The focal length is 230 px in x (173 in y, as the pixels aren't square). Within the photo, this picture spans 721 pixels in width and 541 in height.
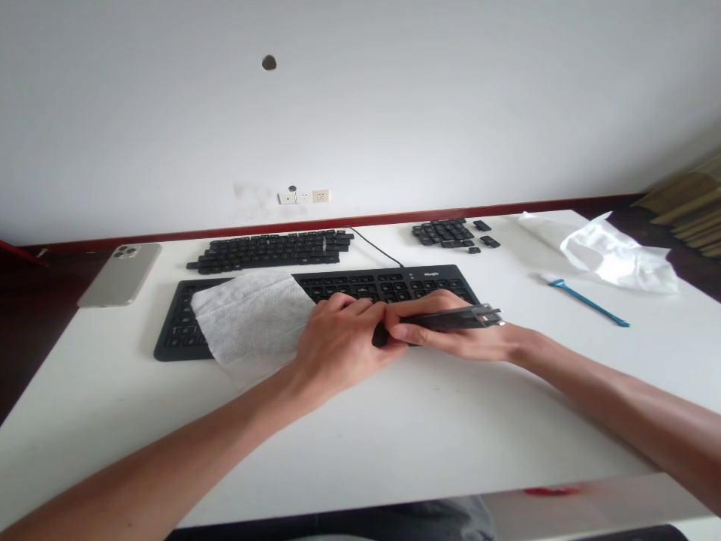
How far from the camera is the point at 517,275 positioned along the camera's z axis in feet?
1.35

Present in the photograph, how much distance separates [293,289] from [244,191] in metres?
1.06

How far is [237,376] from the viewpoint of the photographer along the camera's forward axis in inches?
9.75

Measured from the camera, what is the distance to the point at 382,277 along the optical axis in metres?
0.36

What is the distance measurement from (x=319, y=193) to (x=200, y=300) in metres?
1.06

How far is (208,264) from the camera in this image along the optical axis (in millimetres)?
349

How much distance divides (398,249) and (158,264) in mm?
416

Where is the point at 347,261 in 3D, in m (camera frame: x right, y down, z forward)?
(-0.023, -0.019, 0.386)

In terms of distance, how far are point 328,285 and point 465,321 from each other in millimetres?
196

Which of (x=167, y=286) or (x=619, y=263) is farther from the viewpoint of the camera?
(x=619, y=263)

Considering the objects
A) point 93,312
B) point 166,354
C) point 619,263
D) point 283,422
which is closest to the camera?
point 283,422

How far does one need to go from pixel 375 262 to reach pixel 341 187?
0.97 m

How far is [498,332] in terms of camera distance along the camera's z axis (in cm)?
24.6

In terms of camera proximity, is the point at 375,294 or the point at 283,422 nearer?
the point at 283,422

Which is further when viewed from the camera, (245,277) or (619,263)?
(619,263)

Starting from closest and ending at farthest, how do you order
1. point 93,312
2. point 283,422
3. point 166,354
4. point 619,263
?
1. point 283,422
2. point 166,354
3. point 93,312
4. point 619,263

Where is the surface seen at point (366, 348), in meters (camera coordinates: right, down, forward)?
(0.005, 0.102, 0.238)

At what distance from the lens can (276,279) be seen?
0.33m

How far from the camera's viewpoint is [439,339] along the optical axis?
22.5 centimetres

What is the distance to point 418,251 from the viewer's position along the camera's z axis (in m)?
0.42

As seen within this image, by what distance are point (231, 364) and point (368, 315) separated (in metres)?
0.18

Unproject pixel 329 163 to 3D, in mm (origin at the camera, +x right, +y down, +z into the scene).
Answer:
(-147, -671, 1089)

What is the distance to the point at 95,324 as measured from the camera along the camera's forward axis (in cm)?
26.1
